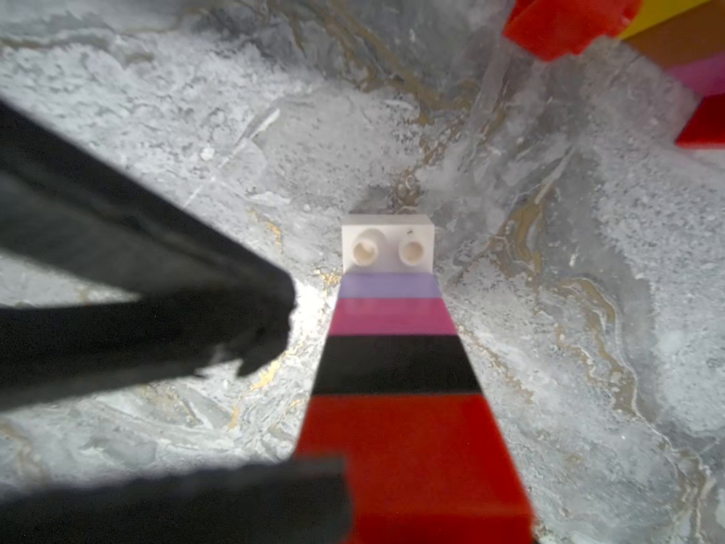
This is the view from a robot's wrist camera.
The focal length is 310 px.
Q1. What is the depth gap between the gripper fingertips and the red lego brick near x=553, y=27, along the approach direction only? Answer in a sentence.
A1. Depth-wise, along the approach, the red lego brick near x=553, y=27 lies in front of the fingers by 4.6 cm.

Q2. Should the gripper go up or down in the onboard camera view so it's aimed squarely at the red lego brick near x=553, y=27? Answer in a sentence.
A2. Judging by the wrist camera, the tool tip reaches alignment with the red lego brick near x=553, y=27 by moving up.

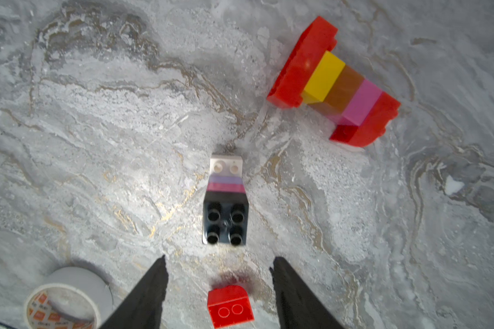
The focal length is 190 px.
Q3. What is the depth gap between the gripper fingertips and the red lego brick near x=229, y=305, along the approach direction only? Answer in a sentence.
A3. Depth-wise, along the approach, the red lego brick near x=229, y=305 lies in front of the fingers by 6.2 cm.

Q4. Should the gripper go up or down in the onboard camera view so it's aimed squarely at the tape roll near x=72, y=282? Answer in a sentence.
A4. Judging by the wrist camera, the tool tip reaches alignment with the tape roll by moving down.

